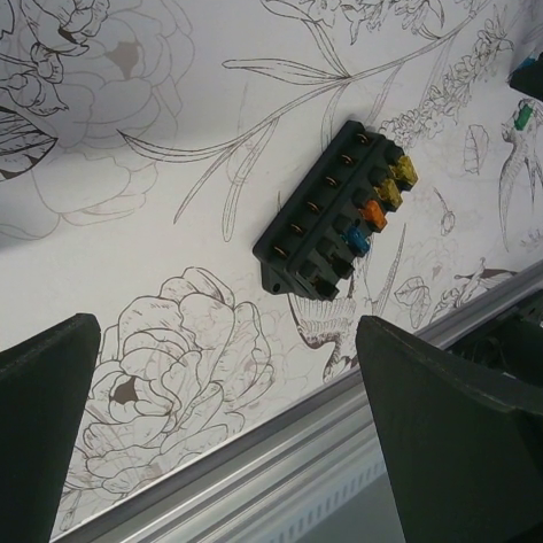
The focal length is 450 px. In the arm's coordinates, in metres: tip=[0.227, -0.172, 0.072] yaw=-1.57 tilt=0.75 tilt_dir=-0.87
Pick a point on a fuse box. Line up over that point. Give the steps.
Fuse box: pixel (333, 210)
Spot straight below the gripper: (126, 258)
Gap right in the picture ≈ 0.106 m
Gap up in the picture ≈ 0.010 m
Picture right, in the arm's axes = (cos(yaw), sin(yaw)) = (cos(-1.57), sin(-1.57)) = (0.001, -1.000)
Picture up, in the arm's axes = (-sin(yaw), cos(yaw)) = (1.000, 0.001)
Move = gap right × picture right + gap up × picture up = 0.106 × (0.001, -1.000) + 0.010 × (1.000, 0.001) = (0.010, -0.106) m
New position = tip + move = (0.227, -0.172) + (0.010, -0.106) = (0.237, -0.278) m
Length of the move = √(0.010² + (-0.106)²) = 0.106 m
Lined up to begin with (within 0.02 m)? 0.106 ≥ 0.02, so no
